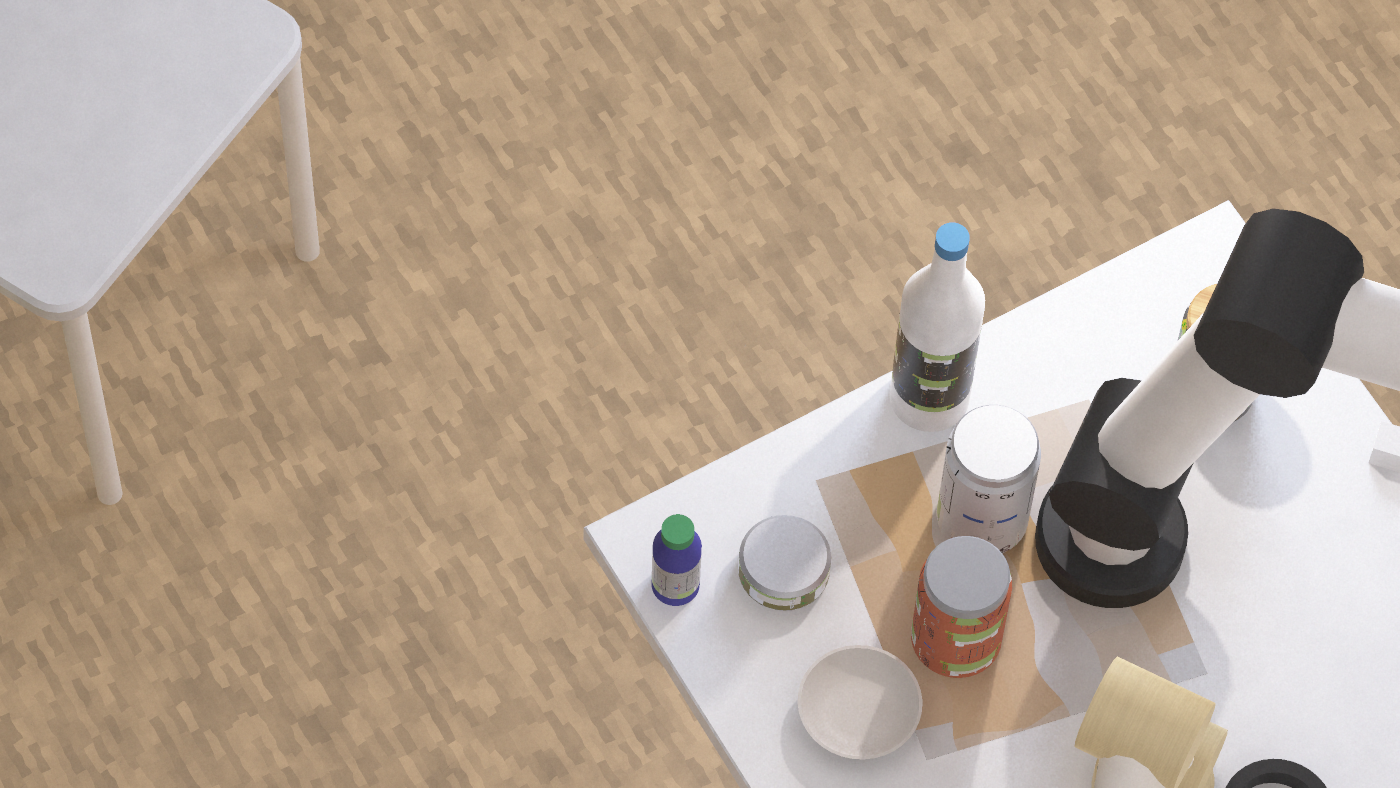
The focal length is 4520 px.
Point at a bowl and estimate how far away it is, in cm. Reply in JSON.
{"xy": [859, 702], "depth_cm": 412.6}
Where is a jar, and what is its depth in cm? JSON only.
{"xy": [989, 476], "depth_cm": 407.0}
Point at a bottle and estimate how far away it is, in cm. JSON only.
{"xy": [938, 337], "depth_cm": 410.1}
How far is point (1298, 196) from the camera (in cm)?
530.8
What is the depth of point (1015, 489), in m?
4.09
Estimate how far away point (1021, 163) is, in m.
5.32
